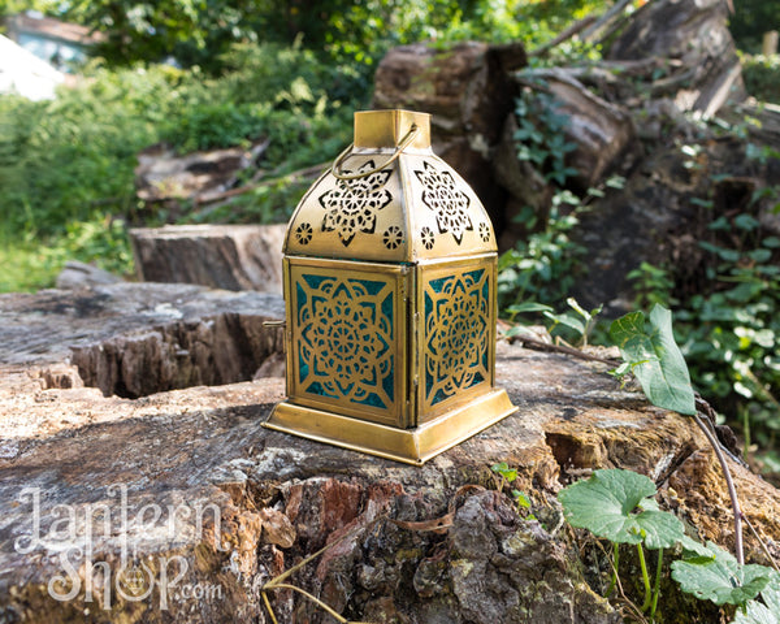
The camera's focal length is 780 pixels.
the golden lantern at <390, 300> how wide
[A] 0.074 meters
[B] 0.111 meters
B
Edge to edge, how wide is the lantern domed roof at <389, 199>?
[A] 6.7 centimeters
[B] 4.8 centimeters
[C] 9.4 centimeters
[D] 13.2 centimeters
C
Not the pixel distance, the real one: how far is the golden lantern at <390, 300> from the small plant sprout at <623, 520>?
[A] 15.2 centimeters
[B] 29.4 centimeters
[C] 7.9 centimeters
A
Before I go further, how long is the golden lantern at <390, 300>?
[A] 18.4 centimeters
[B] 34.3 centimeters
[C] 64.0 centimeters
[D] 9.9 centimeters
A
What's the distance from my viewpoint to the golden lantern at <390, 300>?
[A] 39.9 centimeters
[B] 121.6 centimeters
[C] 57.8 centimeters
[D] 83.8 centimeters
A
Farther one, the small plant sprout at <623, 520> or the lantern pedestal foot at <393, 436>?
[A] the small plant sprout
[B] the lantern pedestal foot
B
